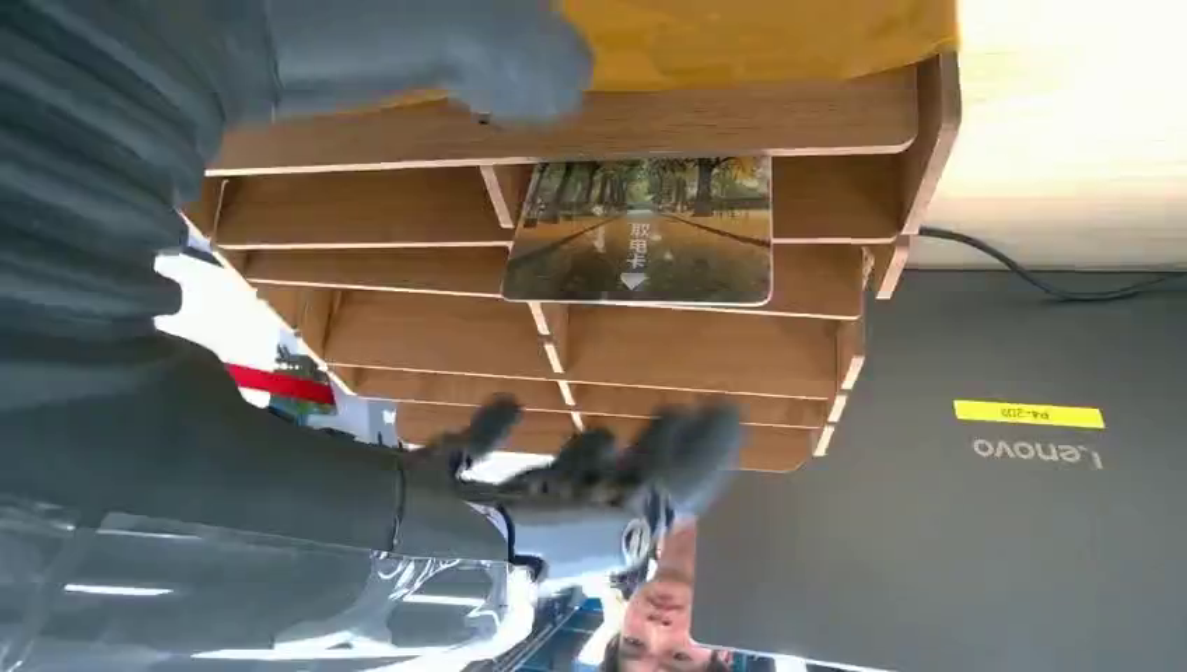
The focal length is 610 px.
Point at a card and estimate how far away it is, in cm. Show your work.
Position in the image: (644, 230)
Edge pixels: (517, 231), (770, 231)
Size in pixels = 770 - 517 = 253 px
Actual size ≈ 5.4 cm
Depth = focal length · actual size / size in pixels = 610 · 5.4 / 253 = 13.0 cm
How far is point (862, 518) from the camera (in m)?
0.310
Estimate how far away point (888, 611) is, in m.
0.285
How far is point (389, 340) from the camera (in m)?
0.237
